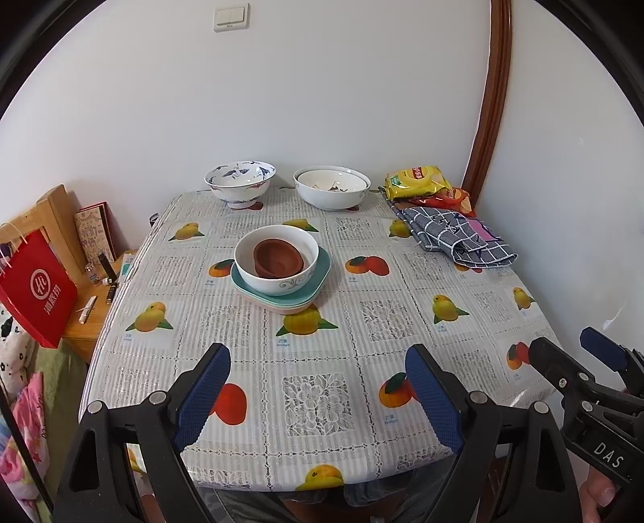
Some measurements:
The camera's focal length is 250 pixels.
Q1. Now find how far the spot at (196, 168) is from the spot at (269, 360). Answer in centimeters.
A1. 59.7 cm.

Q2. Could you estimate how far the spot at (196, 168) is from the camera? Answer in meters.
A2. 0.604 m.

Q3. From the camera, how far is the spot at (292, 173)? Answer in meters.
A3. 0.673 m.

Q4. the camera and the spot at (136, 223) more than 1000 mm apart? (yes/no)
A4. No.

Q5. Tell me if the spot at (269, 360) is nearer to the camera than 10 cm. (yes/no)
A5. No.

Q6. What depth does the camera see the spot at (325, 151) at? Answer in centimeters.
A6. 64.1 cm.

